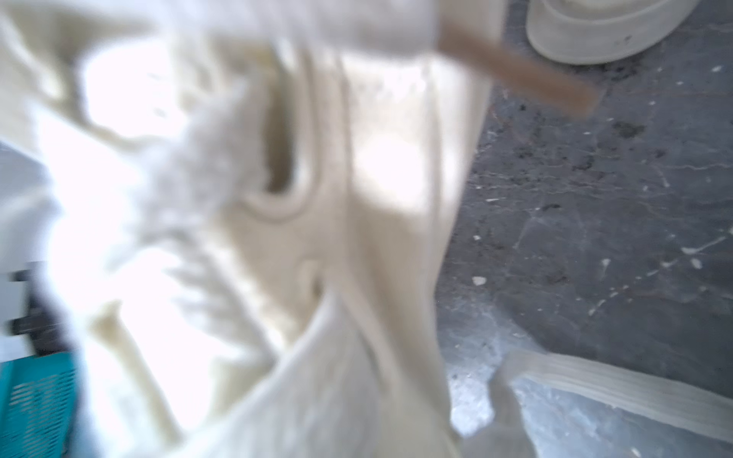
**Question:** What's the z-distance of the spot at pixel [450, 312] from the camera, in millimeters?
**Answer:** Approx. 186 mm

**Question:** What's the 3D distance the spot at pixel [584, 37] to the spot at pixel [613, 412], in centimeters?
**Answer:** Approx. 18.9 cm

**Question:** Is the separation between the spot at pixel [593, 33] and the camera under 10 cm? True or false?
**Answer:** False

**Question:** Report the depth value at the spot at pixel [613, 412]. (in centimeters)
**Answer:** Approx. 13.8 cm

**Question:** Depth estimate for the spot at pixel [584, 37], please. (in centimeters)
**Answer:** Approx. 13.9 cm

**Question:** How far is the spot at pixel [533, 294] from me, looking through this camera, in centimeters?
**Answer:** Approx. 16.1 cm

